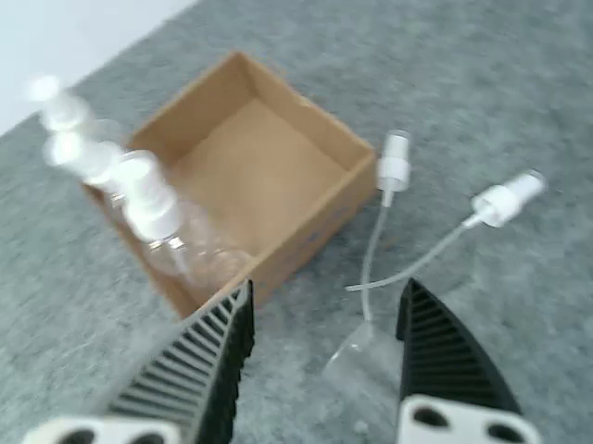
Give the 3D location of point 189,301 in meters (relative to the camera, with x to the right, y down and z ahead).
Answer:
(-0.076, 0.054, 0.298)

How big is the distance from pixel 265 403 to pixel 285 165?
17.7 cm

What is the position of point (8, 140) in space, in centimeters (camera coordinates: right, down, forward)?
(-26.9, -8.1, 39.2)

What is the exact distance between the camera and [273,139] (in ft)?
1.137

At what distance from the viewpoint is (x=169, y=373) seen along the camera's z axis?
0.289 ft

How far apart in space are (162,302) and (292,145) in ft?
0.519

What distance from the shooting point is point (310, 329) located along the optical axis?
270mm

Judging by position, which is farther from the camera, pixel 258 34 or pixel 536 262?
pixel 258 34

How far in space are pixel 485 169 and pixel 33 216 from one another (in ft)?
1.175

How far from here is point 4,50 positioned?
40.5 cm

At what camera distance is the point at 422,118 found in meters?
0.307

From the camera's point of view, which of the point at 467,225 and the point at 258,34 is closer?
the point at 467,225

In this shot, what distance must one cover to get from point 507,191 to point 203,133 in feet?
0.791

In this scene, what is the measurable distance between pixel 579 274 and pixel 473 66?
0.164 m

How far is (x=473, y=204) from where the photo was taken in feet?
0.906

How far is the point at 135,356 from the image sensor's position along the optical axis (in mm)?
292

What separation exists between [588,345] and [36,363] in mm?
366

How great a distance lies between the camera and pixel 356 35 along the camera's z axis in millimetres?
350

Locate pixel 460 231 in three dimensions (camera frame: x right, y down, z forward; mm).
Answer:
(108, 4, 272)

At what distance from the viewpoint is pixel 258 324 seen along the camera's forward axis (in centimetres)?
28.0
